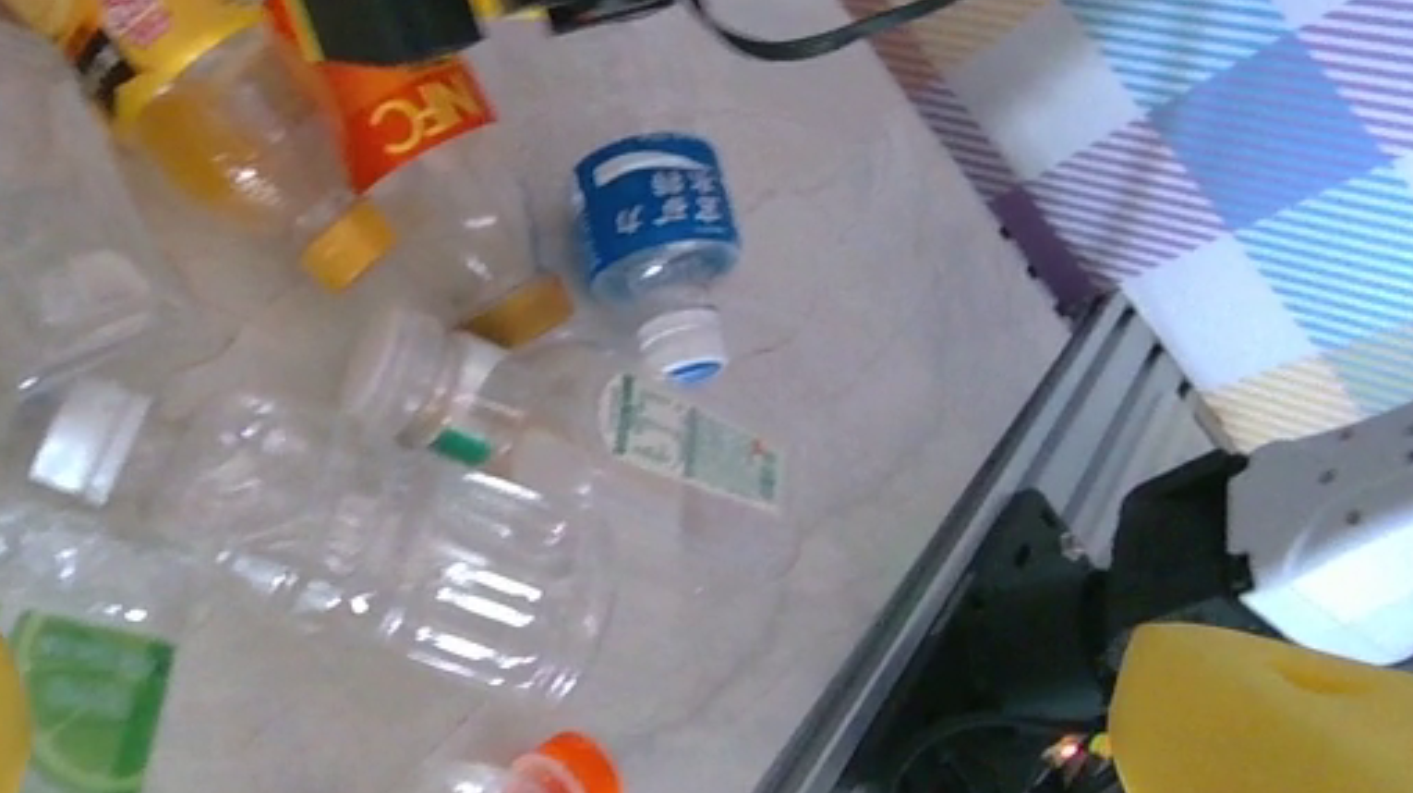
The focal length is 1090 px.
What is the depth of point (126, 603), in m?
0.257
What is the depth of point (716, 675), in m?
0.404
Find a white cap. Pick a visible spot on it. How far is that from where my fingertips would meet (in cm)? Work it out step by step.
Where the fingertips would meet: pixel (567, 687), depth: about 9.3 cm
White cap: pixel (95, 425), depth: about 28.6 cm
Forward = object depth - fingertip depth = 28.6 - 9.3 = 19.3 cm
Right of the fingertips: about -12.3 cm
Down from the fingertips: about 0.4 cm
Distance = sqrt(forward^2 + right^2 + down^2) = sqrt(19.3^2 + (-12.3)^2 + 0.4^2) = 22.9 cm
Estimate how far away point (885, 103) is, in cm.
63.6
